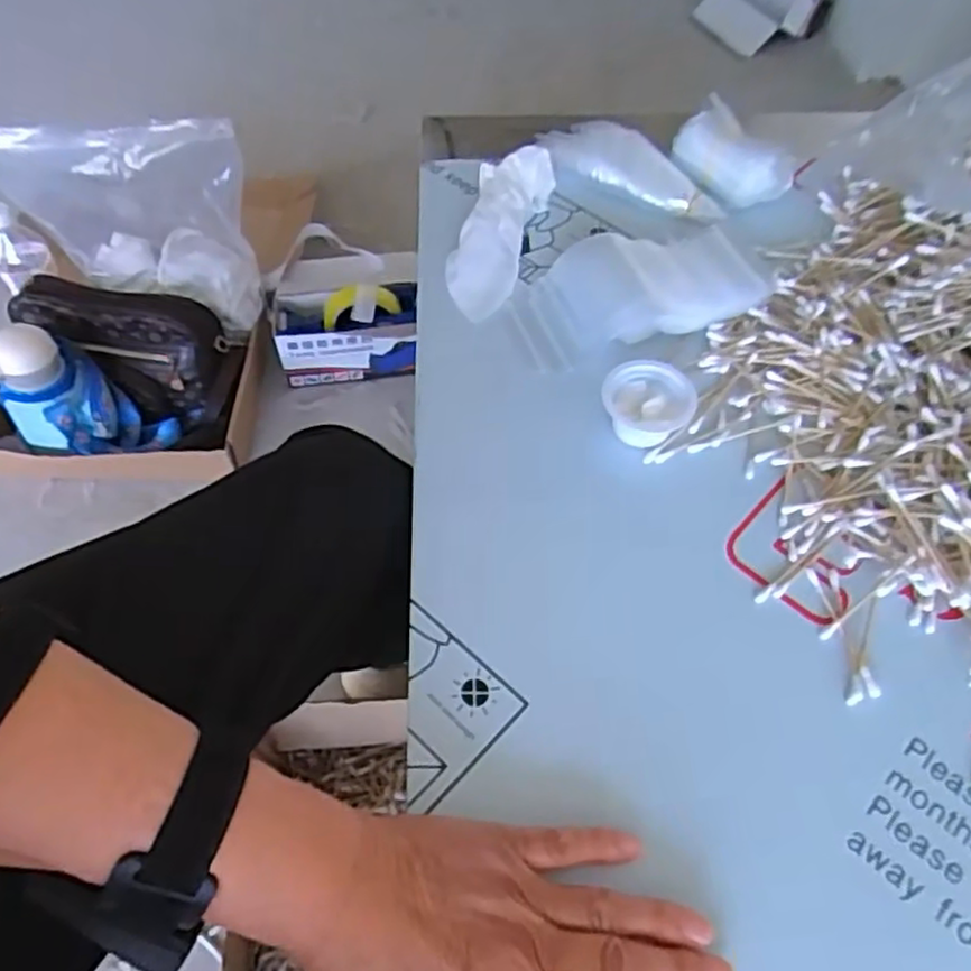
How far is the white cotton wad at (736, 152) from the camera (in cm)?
58.6
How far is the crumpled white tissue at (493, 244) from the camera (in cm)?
55.2
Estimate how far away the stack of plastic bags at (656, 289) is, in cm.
53.5
